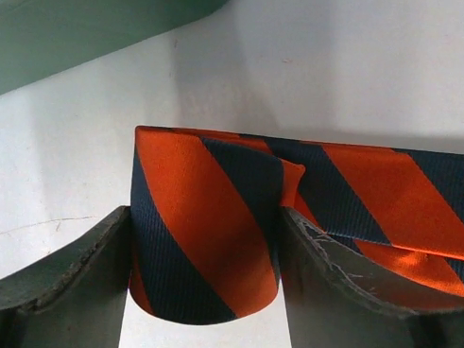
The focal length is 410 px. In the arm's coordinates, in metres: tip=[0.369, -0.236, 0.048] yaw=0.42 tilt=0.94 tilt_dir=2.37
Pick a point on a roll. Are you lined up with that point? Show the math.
Roll: at (207, 241)
Going straight down, the gripper lands at: (206, 215)
Error right in the picture ≈ 0.014 m
Error up in the picture ≈ -0.003 m
Picture right, in the arm's axes = (cos(yaw), sin(yaw)) = (cos(0.42), sin(0.42)) = (0.913, 0.408)
Picture up, in the arm's axes = (-sin(yaw), cos(yaw)) = (-0.408, 0.913)
Move = error right × picture right + error up × picture up = 0.014 × (0.913, 0.408) + (-0.003) × (-0.408, 0.913) = (0.014, 0.003) m
Target = tip + move = (0.369, -0.236) + (0.014, 0.003) = (0.383, -0.233) m
Length of the move = √(0.014² + 0.003²) = 0.014 m
Lined up (within 0.02 m)? 0.014 < 0.02, so yes
